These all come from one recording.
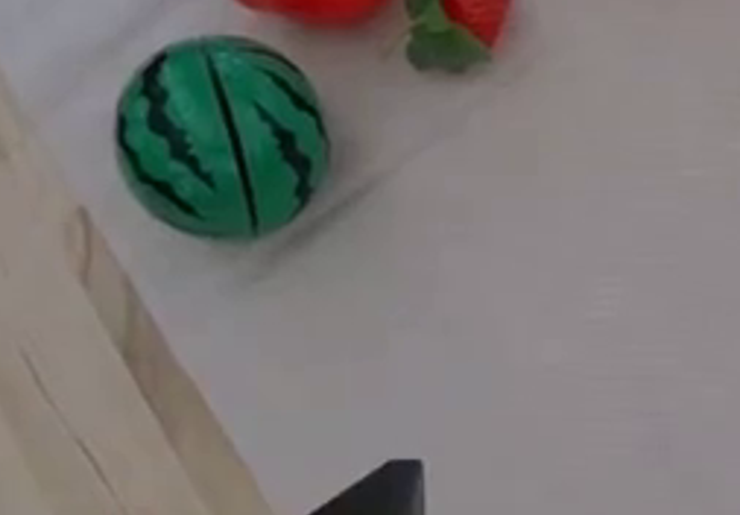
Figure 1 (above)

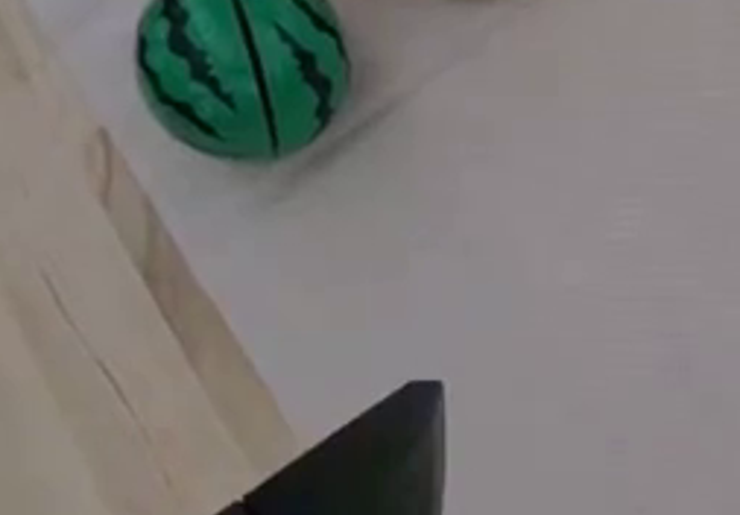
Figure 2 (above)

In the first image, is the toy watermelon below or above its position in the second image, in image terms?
below
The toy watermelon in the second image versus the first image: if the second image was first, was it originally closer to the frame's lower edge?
no
